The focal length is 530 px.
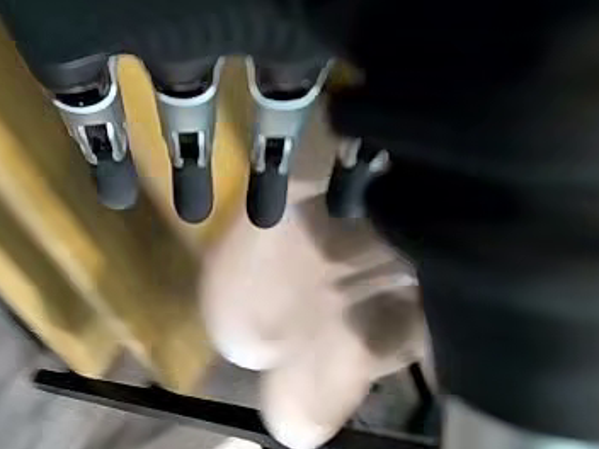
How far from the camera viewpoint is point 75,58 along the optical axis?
123 mm

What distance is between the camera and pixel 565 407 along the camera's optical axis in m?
0.121

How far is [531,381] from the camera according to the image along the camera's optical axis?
0.395 ft

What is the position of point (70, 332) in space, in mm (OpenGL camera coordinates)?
(-259, -122, -579)

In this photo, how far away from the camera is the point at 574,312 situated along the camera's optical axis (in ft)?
0.338

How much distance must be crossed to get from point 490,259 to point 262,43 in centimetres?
6.2

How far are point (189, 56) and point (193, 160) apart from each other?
0.064 meters

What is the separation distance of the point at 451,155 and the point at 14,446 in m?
0.820

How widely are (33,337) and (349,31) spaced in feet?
2.538

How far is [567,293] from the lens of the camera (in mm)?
100

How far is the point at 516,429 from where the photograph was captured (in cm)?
13.1

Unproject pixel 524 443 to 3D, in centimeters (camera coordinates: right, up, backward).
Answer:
(5.7, -5.5, -13.2)

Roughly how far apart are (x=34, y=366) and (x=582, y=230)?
801 millimetres

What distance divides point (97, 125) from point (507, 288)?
4.72 inches

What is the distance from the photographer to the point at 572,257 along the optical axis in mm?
97

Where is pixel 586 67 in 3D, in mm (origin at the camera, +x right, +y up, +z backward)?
(39, 21, -77)

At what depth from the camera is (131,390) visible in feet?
2.114

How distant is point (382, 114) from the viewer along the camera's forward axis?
0.326 feet
